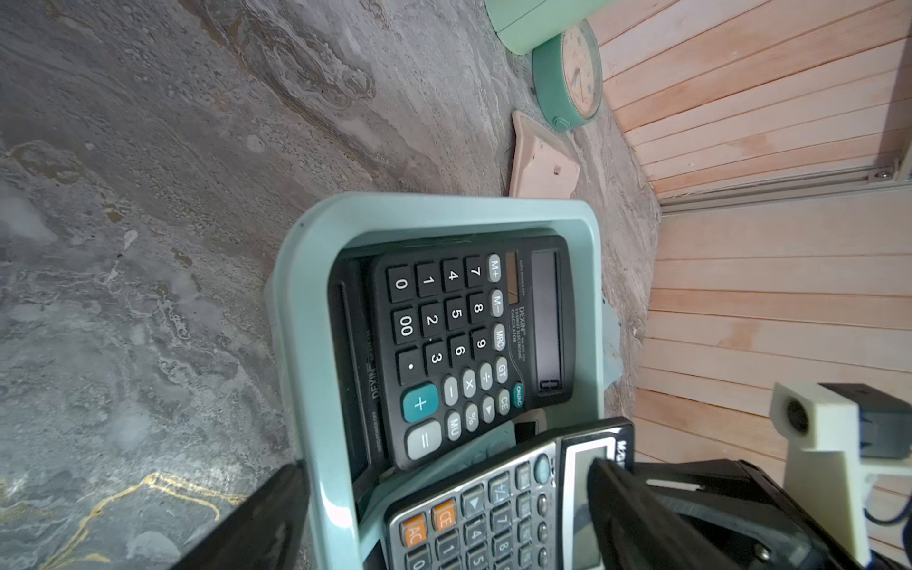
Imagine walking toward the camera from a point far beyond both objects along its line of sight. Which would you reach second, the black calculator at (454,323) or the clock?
the black calculator
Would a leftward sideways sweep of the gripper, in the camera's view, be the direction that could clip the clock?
no
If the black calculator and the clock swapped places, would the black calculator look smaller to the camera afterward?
yes
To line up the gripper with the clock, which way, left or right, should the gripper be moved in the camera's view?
right
